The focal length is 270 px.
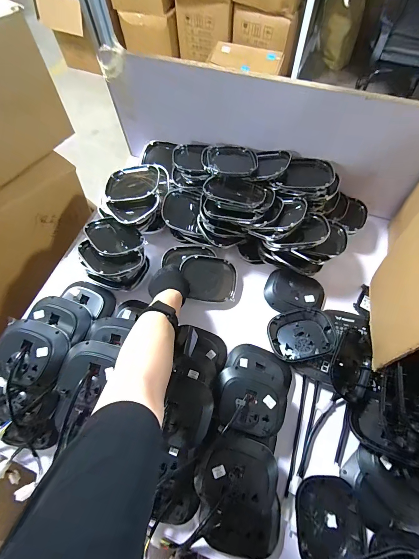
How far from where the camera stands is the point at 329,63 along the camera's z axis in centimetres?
212.4

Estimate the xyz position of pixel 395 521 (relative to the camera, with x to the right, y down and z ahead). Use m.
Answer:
(0.320, 0.415, 0.460)

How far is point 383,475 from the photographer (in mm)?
480

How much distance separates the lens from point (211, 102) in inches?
30.71

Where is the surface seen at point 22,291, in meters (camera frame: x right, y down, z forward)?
(-0.614, 0.038, 0.879)

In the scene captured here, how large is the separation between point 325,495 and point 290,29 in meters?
2.340

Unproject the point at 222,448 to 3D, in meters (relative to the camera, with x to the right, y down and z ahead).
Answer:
(0.023, 0.299, 0.474)

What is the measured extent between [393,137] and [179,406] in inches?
32.35

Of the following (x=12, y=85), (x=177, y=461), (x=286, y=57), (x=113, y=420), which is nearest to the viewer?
(x=113, y=420)

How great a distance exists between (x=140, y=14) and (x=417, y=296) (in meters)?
2.572

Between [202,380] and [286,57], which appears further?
[286,57]

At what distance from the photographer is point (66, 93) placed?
1.678 metres

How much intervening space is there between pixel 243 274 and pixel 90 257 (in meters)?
0.373

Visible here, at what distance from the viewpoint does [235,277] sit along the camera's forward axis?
0.674 meters

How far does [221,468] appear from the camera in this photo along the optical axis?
0.464 meters

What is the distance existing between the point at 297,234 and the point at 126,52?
0.588 meters

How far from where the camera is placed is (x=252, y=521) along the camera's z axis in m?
0.460

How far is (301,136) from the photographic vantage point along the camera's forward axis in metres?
0.825

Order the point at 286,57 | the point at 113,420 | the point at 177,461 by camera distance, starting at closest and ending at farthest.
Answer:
the point at 113,420
the point at 177,461
the point at 286,57

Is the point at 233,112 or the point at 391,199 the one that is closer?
the point at 391,199

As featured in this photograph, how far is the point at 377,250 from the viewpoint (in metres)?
0.703

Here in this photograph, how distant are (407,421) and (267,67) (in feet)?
7.194

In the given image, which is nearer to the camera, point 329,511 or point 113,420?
point 113,420
